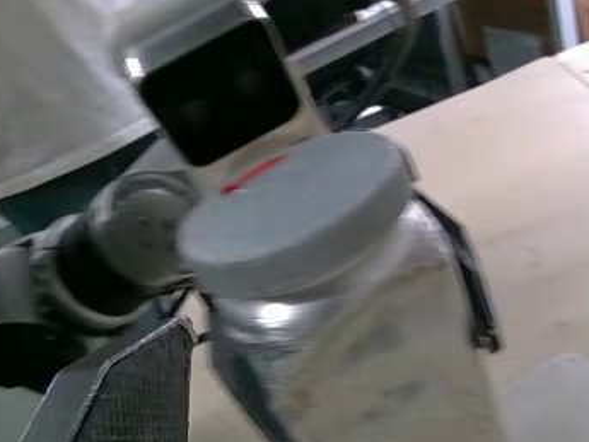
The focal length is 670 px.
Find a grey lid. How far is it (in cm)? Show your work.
Pixel: (316, 203)
Edges: (198, 278), (402, 152)
Apparent span = √((402 − 198)² + (278 − 152)²) = 240 px
Physical span ≈ 4.6 cm
Distance from the camera = focal length × physical span / apparent span = 670 × 4.6 / 240 = 12.8 cm
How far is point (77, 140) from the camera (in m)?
1.034
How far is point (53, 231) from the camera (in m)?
0.350
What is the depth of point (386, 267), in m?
0.125
